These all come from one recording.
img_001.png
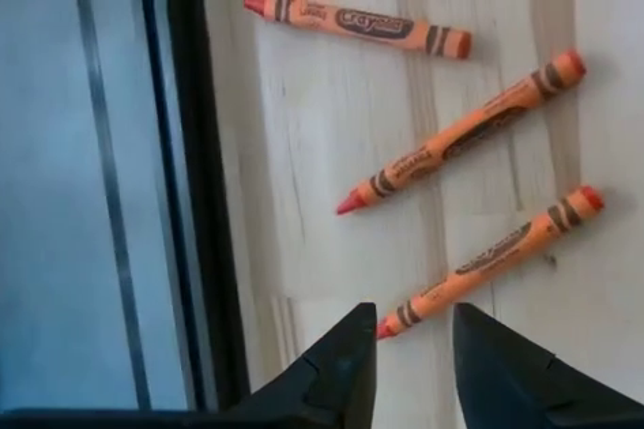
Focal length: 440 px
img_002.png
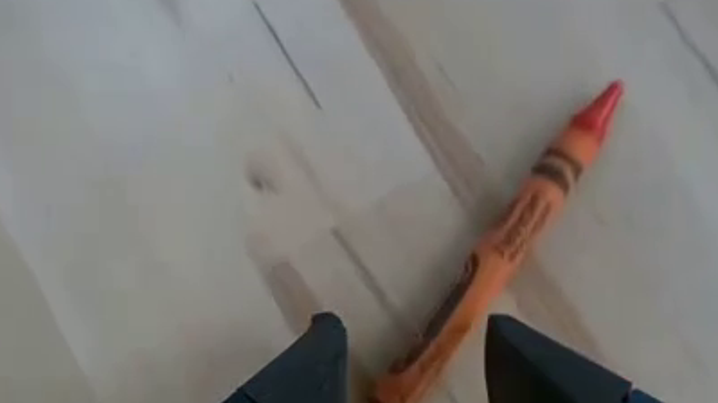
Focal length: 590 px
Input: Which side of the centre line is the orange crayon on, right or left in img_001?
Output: Right
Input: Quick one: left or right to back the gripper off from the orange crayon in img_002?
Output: Left
